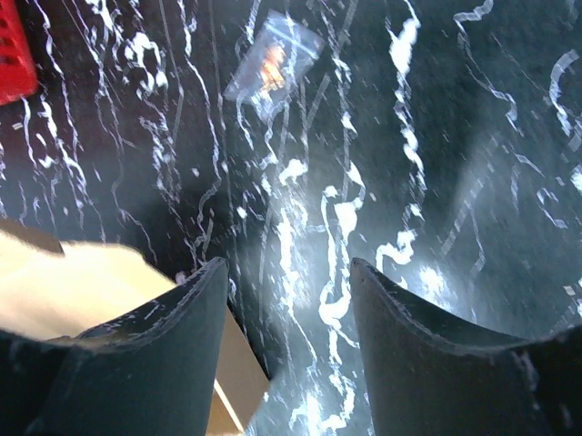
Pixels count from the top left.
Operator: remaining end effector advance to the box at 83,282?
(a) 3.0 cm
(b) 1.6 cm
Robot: a
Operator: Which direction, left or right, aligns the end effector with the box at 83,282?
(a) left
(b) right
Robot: a
